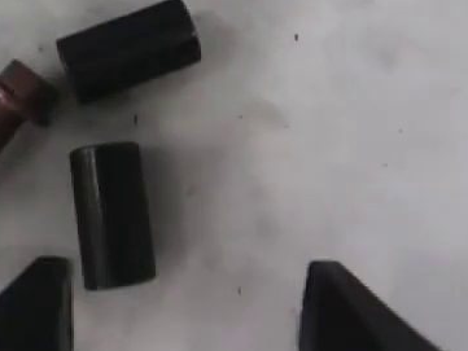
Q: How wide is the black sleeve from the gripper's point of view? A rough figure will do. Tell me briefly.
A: Around 2 cm, I'd say.
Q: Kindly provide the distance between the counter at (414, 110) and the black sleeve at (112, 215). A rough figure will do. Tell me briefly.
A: About 9 cm.
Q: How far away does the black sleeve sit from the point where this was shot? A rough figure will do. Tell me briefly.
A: About 16 cm.
